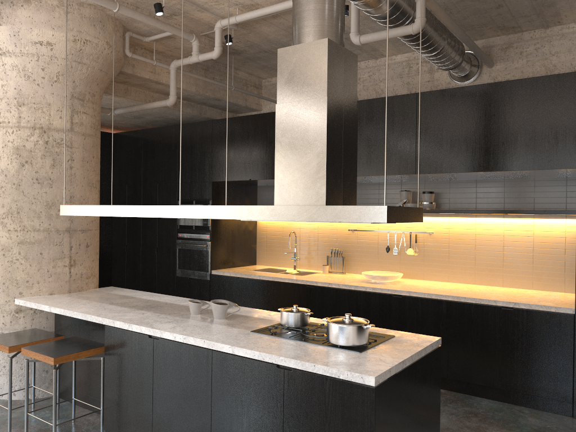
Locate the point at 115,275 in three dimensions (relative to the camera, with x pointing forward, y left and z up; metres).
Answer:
(8.07, 2.80, -0.96)

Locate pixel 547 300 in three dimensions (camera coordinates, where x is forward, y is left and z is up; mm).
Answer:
(4797, -2491, -809)

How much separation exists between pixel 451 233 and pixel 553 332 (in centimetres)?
178

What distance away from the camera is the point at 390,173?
5334mm

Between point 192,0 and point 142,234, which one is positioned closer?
point 192,0

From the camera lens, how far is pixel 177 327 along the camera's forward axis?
3422 millimetres

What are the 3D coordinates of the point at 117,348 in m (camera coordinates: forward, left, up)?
(3.59, 1.23, -0.95)

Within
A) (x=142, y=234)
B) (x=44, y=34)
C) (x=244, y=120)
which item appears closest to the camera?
(x=44, y=34)

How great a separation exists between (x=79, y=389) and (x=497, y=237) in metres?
4.60

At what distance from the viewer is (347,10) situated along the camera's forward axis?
4.52 meters

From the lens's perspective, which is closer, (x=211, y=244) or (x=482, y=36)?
(x=482, y=36)

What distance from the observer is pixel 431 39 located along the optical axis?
4.58 metres

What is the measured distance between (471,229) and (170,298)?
11.5 feet

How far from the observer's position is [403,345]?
120 inches

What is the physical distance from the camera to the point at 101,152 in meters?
7.93

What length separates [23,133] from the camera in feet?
15.0

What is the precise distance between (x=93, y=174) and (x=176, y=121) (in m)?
2.95

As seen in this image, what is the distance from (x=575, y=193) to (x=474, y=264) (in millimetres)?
1296

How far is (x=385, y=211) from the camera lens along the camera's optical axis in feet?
8.66

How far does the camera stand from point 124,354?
3549mm

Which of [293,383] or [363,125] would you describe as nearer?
[293,383]

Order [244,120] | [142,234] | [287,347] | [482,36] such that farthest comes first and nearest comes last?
[142,234] → [244,120] → [482,36] → [287,347]

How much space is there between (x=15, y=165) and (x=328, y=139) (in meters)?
3.18
